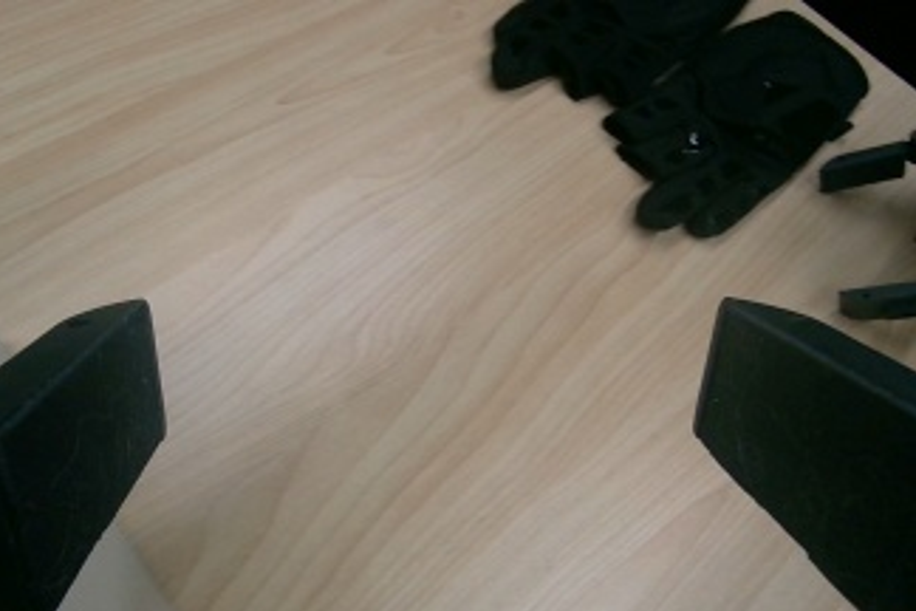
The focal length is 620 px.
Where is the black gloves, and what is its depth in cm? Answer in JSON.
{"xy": [699, 97], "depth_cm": 36.8}
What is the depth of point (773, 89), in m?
0.38
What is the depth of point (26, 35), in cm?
33.1
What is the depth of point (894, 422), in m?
0.07
